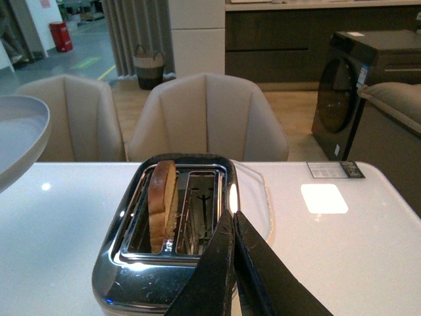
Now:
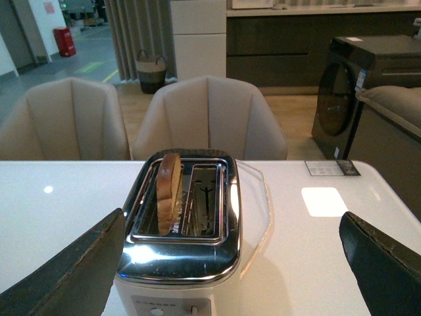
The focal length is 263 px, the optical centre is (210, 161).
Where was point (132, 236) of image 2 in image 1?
[121, 255]
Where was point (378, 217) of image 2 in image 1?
[384, 223]
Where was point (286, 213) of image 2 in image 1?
[288, 219]
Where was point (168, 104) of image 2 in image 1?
[164, 102]
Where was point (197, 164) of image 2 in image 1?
[193, 171]
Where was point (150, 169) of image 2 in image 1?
[143, 176]
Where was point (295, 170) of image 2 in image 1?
[297, 172]
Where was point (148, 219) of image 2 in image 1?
[139, 233]
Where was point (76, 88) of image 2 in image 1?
[69, 86]
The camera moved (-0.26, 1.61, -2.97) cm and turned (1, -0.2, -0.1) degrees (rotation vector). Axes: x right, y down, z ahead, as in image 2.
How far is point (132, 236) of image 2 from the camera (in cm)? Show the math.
Match in image 1: (121, 255)
Lens distortion: small
With the camera's turn undone = (121, 255) rotated by (-1, 0.2, 0.1) degrees = (121, 260)
Disparity in y = 260 - 236 = 24 px
Pixels from centre = 260 - 161 = 99 px
Depth = (focal length * move down - pixels from centre * move ahead) / disparity = (263 * 1.61 - 99 * (-2.97)) / 24 = (423.43 - (-294.03)) / 24 = 717.46 / 24 = 29.9 cm
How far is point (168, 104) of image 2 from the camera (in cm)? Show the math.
Match in image 1: (164, 102)
Lens distortion: small
With the camera's turn undone = (164, 102) rotated by (-1, 0.2, 0.1) degrees = (165, 107)
Disparity in x = 165 - 168 = -3 px, too small to triangulate
Depth by eye: about 89.0 cm
